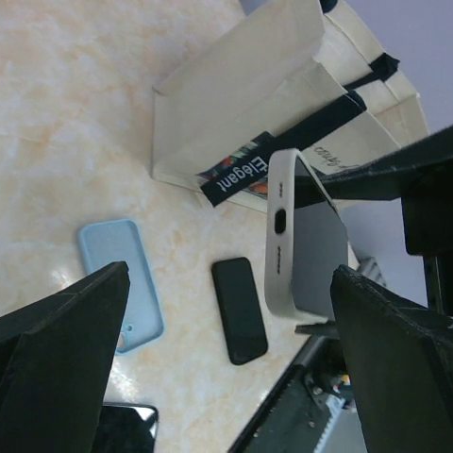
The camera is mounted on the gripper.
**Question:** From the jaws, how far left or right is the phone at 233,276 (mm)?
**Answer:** In the left-right direction, the phone at 233,276 is displaced from the claw by 10 mm right.

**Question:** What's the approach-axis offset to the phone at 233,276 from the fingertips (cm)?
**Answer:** Moving straight along its axis, the tool tip reaches the level of the phone at 233,276 after 21.9 cm.

